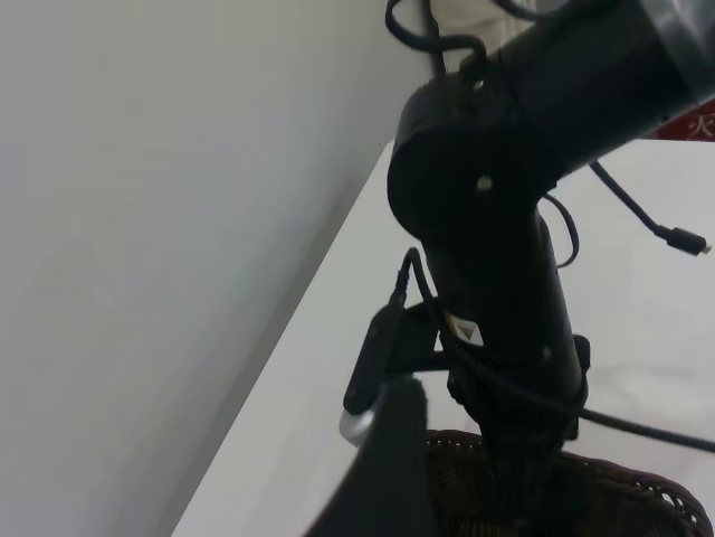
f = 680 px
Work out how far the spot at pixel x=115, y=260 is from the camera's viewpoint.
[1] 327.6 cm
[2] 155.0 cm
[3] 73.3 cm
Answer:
[3] 73.3 cm
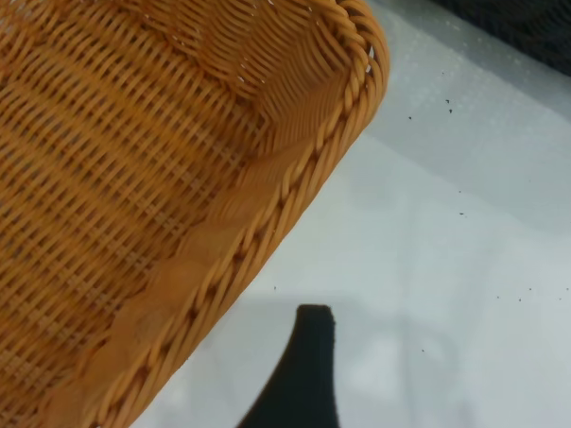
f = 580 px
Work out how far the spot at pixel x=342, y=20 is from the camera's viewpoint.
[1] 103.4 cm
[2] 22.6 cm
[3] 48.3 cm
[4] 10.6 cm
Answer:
[2] 22.6 cm
